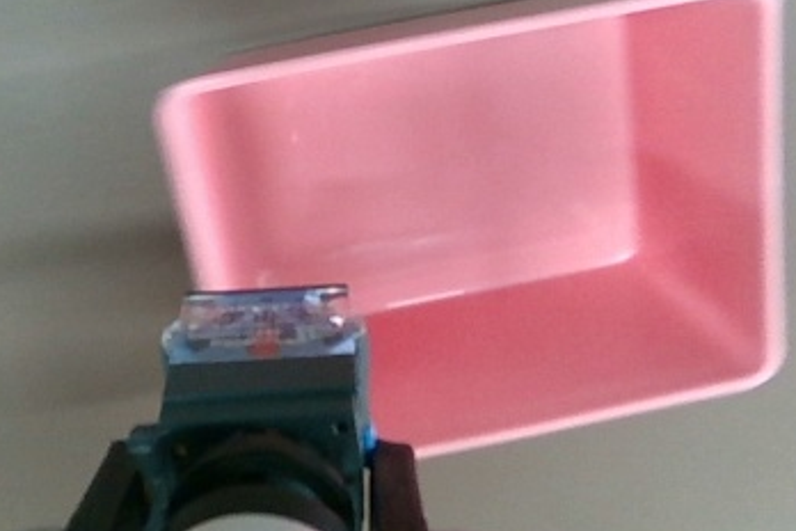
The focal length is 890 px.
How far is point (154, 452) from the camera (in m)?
0.138
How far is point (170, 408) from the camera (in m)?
0.141
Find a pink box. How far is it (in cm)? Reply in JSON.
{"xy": [534, 181], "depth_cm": 29.2}
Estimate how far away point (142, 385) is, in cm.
29.9
